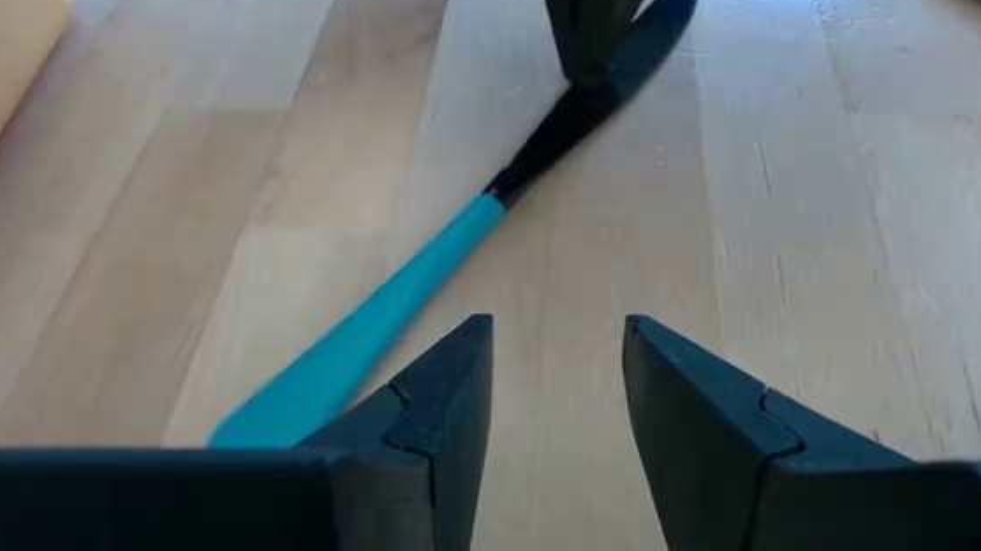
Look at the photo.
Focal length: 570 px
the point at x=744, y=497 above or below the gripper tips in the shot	below
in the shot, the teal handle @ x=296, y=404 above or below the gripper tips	below
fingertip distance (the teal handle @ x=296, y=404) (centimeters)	7.2
